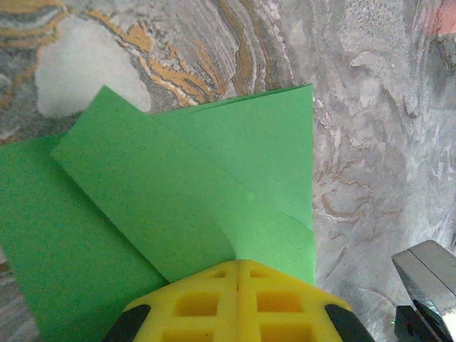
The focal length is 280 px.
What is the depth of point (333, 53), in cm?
11.1
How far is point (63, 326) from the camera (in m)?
0.058
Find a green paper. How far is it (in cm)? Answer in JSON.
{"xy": [155, 187], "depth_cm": 6.4}
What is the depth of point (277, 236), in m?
0.099
